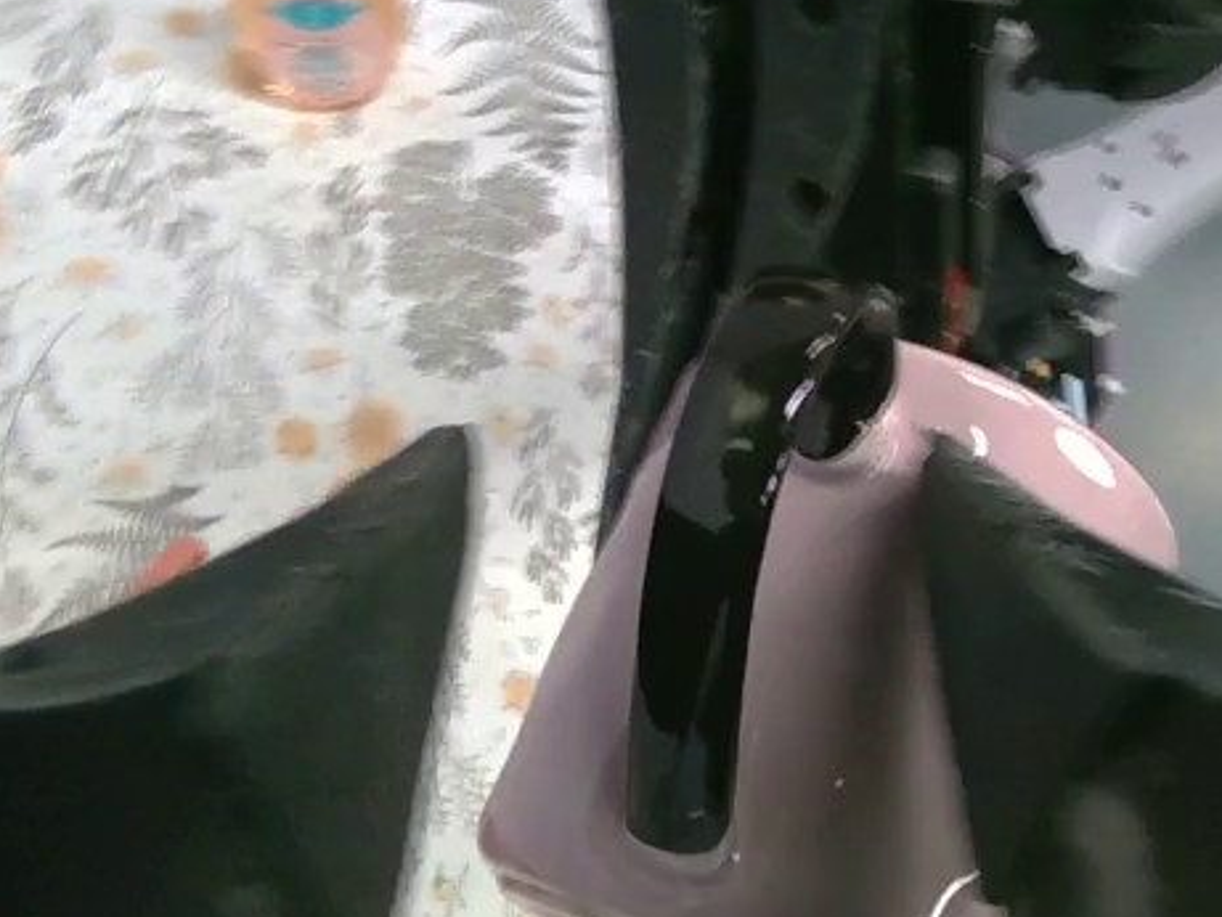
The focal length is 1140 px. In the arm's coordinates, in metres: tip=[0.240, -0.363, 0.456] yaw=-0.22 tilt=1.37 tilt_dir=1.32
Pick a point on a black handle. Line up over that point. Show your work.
Black handle: pixel (793, 364)
Going straight down, the gripper lands at: (686, 452)
Gap right in the picture ≈ 0.008 m
Gap up in the picture ≈ 0.003 m
Picture right, in the arm's axes = (cos(yaw), sin(yaw)) = (cos(-0.22), sin(-0.22)) = (0.976, -0.218)
Picture up, in the arm's axes = (-sin(yaw), cos(yaw)) = (0.218, 0.976)
Move = gap right × picture right + gap up × picture up = 0.008 × (0.976, -0.218) + 0.003 × (0.218, 0.976) = (0.008, 0.001) m
Goal = tip + move = (0.240, -0.363) + (0.008, 0.001) = (0.248, -0.362) m
Length of the move = √(0.008² + 0.001²) = 0.008 m
Lined up already (within 0.02 m)? 0.008 < 0.02, so yes
